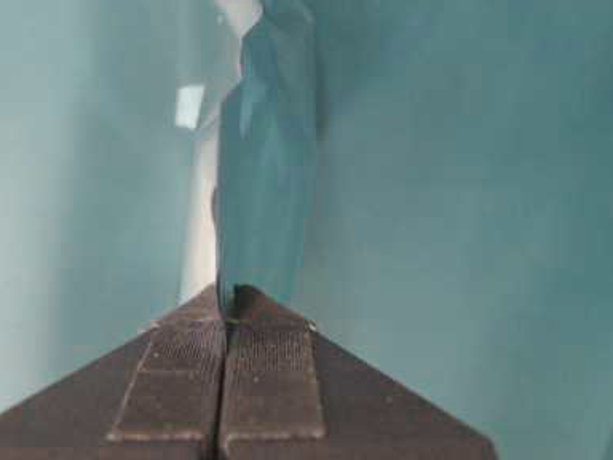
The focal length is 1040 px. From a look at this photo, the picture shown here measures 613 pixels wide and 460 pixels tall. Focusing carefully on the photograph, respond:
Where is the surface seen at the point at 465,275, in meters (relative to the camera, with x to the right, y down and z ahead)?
(0.048, 0.014, 0.318)

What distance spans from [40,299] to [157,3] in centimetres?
9.4

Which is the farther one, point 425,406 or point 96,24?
point 96,24

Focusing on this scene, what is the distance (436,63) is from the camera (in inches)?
11.41

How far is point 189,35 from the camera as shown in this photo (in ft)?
0.912

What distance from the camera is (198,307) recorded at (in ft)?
0.459

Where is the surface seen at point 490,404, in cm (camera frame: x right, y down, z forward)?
(6.0, 5.7, 33.8)

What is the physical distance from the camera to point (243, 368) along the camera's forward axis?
11.6 cm

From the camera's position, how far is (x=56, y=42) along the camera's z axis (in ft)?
0.901

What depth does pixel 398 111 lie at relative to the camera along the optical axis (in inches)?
11.58

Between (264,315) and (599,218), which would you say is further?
(599,218)

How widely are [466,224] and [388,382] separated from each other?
205mm

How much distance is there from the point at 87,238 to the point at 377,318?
92 millimetres

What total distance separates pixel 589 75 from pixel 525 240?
0.051 meters

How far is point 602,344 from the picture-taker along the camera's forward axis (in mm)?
333

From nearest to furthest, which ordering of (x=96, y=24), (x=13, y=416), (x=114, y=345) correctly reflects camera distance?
(x=13, y=416) → (x=96, y=24) → (x=114, y=345)

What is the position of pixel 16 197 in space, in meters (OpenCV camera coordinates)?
(-0.082, -0.009, 0.291)

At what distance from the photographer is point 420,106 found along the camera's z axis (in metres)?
0.294

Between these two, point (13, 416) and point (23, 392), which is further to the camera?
point (23, 392)

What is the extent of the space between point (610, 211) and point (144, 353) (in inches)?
8.85

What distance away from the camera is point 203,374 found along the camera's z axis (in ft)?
0.375

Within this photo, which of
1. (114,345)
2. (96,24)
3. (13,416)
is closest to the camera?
(13,416)
